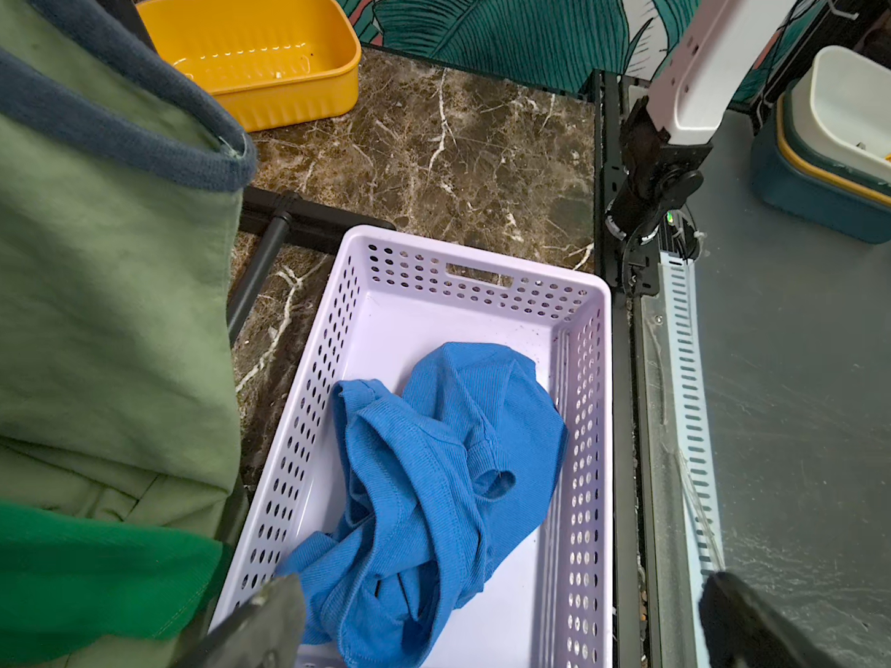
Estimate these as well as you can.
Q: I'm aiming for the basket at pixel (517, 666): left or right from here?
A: Right
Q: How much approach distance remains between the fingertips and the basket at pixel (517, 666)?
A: 13.1 cm
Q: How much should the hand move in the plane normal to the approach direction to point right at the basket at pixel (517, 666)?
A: 1.7 cm right and 27.4 cm down
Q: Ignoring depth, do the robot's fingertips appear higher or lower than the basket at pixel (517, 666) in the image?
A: Higher
